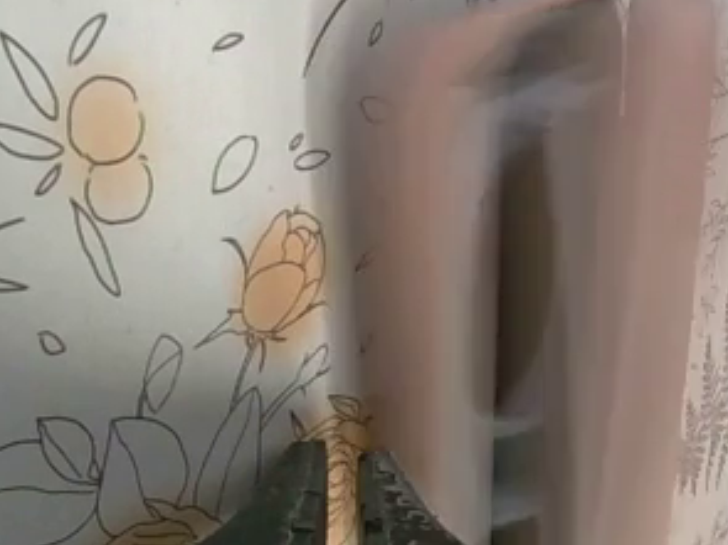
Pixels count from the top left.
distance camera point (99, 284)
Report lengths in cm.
Roughly 11.4 cm from the viewpoint.
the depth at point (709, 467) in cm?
It's about 33.1 cm away.
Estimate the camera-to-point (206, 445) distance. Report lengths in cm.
13.3 cm from the camera.
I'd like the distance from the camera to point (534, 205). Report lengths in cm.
It's about 14.9 cm away.
